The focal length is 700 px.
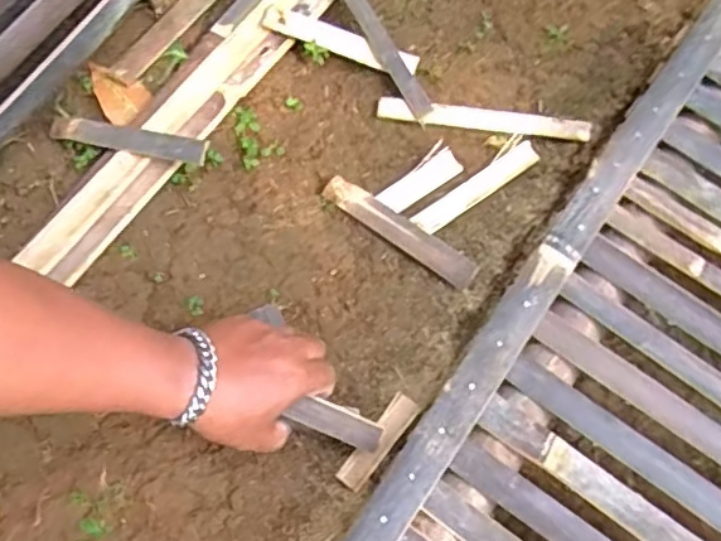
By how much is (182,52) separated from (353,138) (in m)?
0.198

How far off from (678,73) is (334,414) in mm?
406

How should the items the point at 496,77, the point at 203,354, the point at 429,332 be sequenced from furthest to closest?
the point at 496,77 → the point at 429,332 → the point at 203,354

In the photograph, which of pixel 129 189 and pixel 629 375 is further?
pixel 129 189

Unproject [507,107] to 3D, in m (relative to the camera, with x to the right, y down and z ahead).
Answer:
(0.141, -0.158, 0.699)

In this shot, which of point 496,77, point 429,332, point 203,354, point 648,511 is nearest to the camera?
point 203,354

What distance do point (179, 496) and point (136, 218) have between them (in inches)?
9.78

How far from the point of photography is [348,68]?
70.4cm

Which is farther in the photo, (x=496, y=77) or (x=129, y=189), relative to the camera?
(x=496, y=77)

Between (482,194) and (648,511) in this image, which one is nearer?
(648,511)

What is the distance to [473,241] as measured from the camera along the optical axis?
0.646 m

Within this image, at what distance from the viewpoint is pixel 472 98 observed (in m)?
0.699

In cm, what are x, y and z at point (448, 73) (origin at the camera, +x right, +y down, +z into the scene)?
(8.5, -19.5, 70.6)

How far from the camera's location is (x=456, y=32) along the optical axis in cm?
72.7

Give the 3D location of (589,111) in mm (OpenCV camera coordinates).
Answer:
(219, -154, 703)

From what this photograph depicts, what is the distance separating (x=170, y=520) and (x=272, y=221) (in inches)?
10.69

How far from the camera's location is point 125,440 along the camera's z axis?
56.5 cm

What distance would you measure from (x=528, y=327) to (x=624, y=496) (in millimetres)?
136

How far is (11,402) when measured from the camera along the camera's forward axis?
38.1cm

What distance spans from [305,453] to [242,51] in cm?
38.6

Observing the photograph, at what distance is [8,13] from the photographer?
1.868 feet

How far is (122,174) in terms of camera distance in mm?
621

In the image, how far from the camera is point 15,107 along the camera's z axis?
2.009ft
